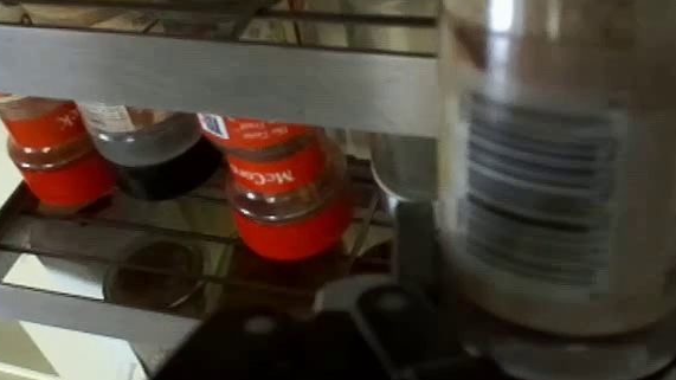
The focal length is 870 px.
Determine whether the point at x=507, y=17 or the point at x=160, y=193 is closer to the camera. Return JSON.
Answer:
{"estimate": "point at x=507, y=17"}
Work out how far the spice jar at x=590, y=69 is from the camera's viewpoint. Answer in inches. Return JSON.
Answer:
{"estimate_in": 4.1}
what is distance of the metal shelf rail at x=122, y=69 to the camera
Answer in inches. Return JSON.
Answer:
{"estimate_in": 8.9}
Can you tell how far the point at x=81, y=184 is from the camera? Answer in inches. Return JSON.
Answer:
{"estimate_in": 13.8}
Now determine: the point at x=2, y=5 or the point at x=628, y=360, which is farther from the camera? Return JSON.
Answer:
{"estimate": "point at x=2, y=5"}
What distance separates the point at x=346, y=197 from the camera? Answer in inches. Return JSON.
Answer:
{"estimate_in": 12.4}
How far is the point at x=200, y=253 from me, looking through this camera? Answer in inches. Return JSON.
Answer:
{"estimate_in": 13.7}
